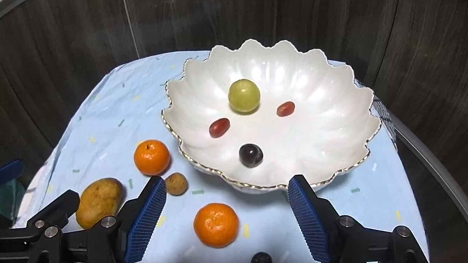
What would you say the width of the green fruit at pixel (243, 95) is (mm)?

45

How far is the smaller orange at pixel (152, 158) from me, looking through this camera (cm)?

24

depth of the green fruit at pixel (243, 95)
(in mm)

299

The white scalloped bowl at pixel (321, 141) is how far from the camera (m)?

0.27

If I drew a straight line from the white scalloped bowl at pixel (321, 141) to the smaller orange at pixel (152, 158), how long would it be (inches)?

9

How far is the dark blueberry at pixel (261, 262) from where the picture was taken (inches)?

7

